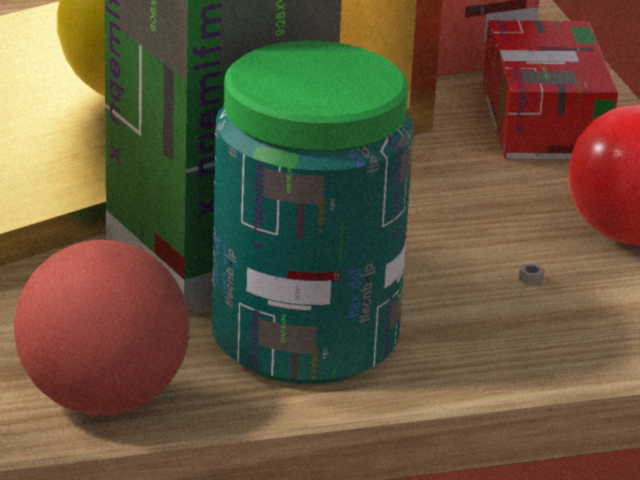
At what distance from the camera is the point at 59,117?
1058mm

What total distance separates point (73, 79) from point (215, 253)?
227 mm

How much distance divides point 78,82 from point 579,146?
25.1 cm

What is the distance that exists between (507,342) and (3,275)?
21.5cm

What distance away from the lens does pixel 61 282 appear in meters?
0.84

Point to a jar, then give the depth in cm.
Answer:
(310,210), 85.4 cm

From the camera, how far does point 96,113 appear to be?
106.3 cm

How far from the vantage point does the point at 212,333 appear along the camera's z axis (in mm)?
918

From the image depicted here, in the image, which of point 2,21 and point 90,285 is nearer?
point 90,285

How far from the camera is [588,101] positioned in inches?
41.77

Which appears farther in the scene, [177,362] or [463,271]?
[463,271]

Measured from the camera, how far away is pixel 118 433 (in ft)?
2.84

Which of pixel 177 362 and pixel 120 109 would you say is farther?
pixel 120 109

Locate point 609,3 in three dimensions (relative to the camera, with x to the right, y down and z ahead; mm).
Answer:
(389, -317, 3055)

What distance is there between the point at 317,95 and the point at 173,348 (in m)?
0.11

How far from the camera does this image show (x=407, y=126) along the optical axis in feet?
2.87

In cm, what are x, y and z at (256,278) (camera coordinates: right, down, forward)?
(-2.4, 1.5, 87.5)

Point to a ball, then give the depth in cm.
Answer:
(101, 327), 83.4 cm

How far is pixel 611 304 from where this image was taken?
3.158 ft
